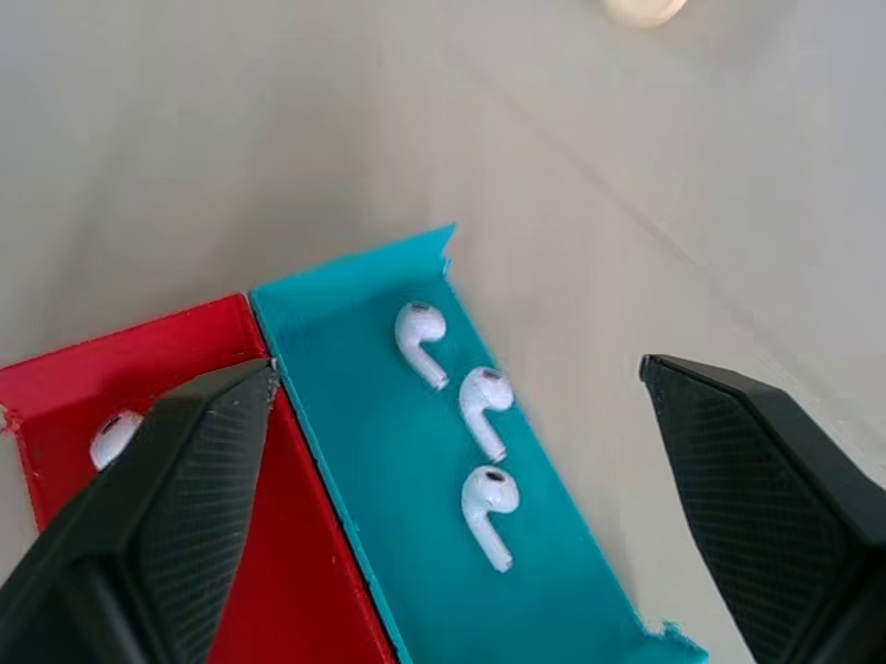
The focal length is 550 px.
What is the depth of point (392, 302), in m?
0.21
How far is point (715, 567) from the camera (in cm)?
7.9
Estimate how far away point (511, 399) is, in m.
0.20
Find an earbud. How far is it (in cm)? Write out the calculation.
Pixel: (420, 321)
Edge pixels: (418, 301), (422, 375)
Span in pixels = √((422 - 418)² + (375 - 301)²) = 74 px
True span ≈ 2.8 cm
Distance from the camera = focal length × true span / span in pixels = 550 × 2.8 / 74 = 20.8 cm
